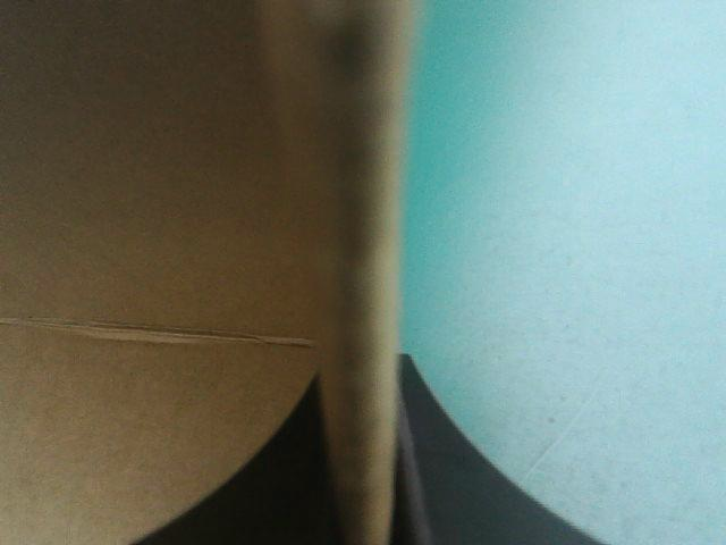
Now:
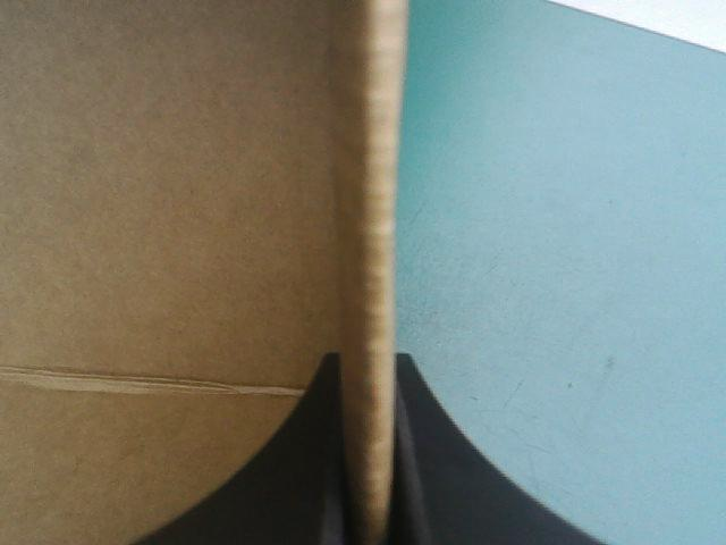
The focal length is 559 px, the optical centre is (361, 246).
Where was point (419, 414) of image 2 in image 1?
on the gripper
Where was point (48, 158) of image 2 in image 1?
out of view
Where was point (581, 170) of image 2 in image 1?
[701, 209]
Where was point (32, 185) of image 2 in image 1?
out of view
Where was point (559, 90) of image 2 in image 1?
[628, 67]
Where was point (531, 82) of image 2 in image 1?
[572, 62]
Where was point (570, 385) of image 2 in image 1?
out of view
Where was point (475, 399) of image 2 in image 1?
out of view
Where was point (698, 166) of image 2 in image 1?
out of view
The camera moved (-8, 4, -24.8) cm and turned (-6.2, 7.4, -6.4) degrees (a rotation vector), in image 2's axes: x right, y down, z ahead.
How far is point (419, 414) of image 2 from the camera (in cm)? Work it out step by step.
Match in image 1: it moves with the camera, so can't triangulate
Estimated depth ≈ 9.3 cm
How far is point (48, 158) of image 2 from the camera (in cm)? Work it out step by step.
Match in image 1: out of view, so can't triangulate
Estimated depth ≈ 17.0 cm
